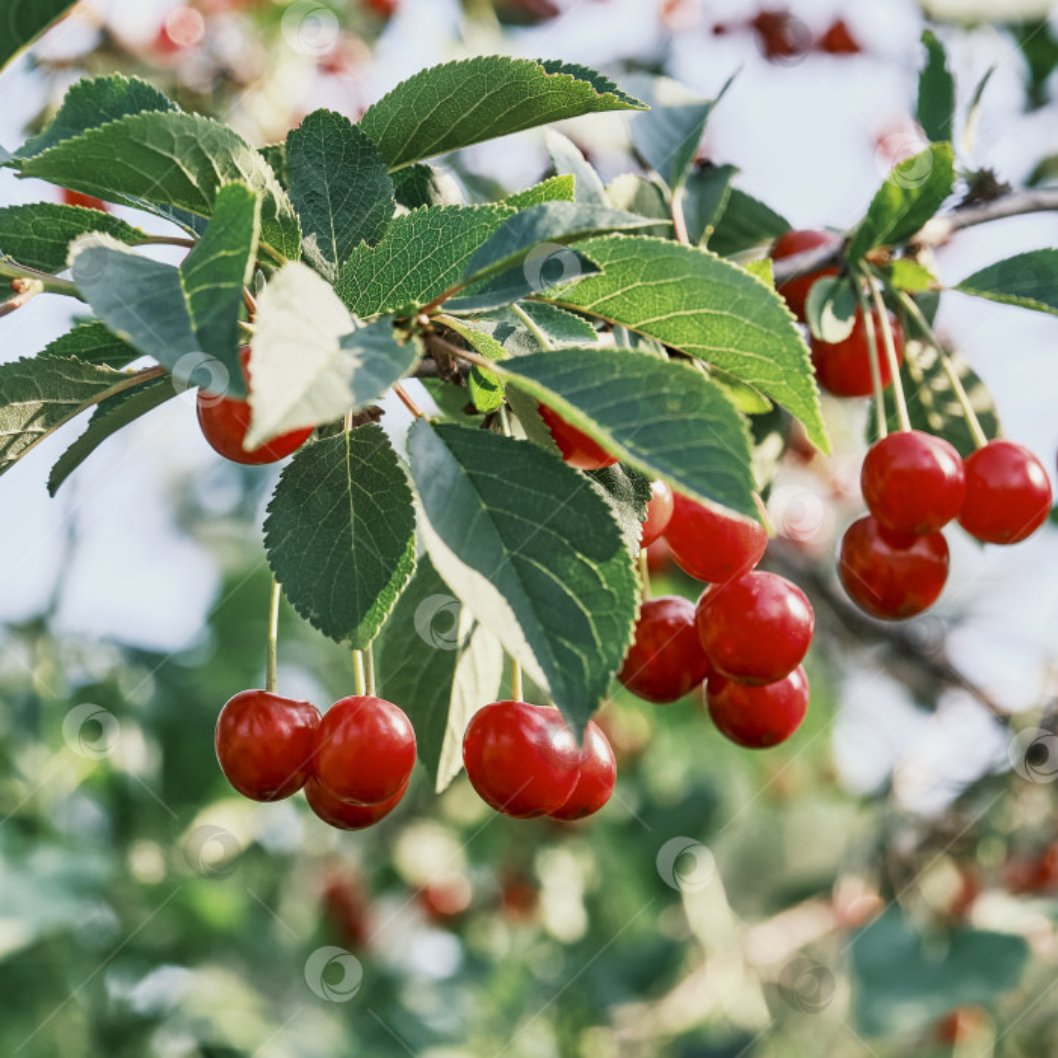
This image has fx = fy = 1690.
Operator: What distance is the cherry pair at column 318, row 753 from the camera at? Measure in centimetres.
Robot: ~29.1 centimetres
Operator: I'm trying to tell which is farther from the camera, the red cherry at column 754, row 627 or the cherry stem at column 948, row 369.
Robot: the cherry stem
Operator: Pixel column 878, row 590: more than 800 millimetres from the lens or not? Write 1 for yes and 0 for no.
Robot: 0
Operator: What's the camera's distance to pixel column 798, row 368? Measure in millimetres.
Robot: ~251 millimetres
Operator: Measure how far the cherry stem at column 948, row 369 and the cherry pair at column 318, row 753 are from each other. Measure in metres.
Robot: ~0.153 metres
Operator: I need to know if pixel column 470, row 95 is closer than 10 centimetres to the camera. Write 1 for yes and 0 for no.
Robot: 0
